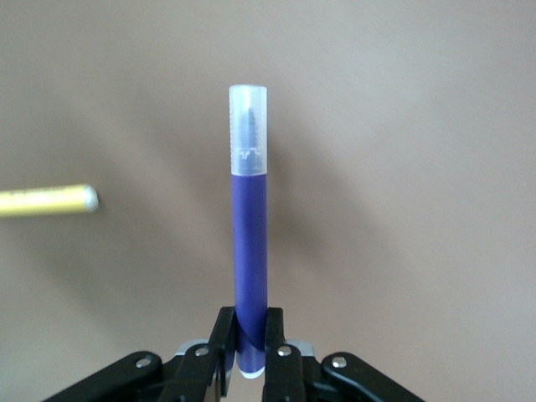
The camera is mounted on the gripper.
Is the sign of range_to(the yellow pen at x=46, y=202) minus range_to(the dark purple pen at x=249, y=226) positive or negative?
positive
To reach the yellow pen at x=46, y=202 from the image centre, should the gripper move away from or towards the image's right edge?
away from
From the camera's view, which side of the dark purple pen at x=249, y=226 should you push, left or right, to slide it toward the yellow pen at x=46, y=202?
right
